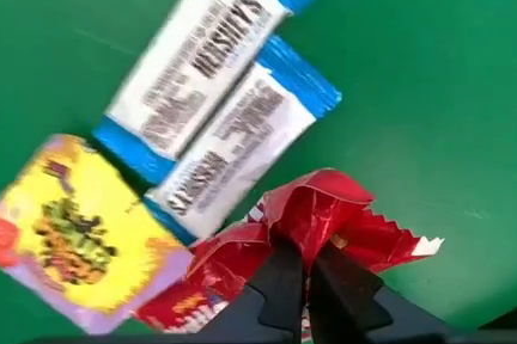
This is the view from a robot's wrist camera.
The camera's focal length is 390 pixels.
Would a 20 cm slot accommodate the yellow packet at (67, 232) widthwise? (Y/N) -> Y.
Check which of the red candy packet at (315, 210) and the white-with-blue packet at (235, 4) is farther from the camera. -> white-with-blue packet
